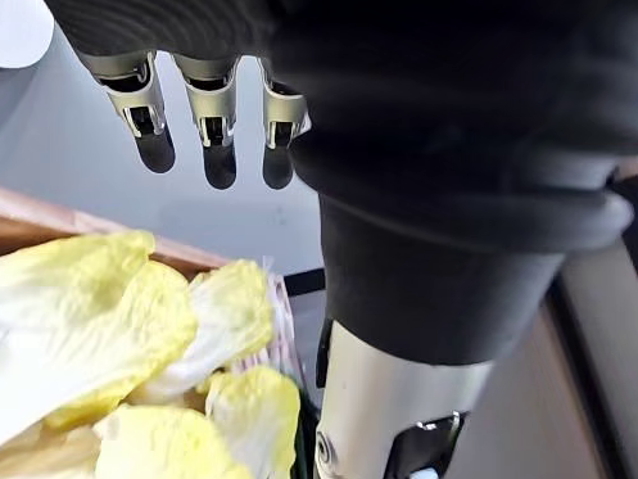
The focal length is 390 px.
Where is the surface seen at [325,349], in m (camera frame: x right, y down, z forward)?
(0.001, 0.025, 0.089)

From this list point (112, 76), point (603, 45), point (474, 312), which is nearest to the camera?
point (603, 45)

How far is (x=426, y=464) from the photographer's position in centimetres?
8.4

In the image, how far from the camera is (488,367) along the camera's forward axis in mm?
76

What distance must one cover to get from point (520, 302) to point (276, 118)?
0.390 feet

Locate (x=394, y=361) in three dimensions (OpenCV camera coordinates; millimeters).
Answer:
(14, 22, 71)

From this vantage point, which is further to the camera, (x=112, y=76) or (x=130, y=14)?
(x=112, y=76)

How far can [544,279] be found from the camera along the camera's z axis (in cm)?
6.6

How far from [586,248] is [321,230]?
0.141ft

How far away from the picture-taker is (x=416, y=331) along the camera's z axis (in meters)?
0.068

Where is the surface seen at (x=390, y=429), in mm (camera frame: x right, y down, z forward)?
(14, 37, 76)

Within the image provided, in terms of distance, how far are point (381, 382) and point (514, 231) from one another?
0.119 ft

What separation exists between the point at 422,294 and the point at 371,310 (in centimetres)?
1.0

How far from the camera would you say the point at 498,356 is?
7.4 centimetres

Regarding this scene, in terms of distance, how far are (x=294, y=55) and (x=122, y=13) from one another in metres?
0.043

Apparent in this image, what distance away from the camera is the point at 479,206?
0.175ft

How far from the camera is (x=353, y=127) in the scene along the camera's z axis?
5.7cm

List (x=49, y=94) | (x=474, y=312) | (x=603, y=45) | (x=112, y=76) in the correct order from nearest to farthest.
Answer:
(x=603, y=45), (x=474, y=312), (x=112, y=76), (x=49, y=94)

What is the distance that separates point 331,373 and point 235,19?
0.072 m

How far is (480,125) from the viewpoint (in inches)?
1.96

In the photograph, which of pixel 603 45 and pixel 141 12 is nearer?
pixel 603 45

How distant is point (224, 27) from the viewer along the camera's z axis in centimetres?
7.0

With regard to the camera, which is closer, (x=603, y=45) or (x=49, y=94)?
(x=603, y=45)
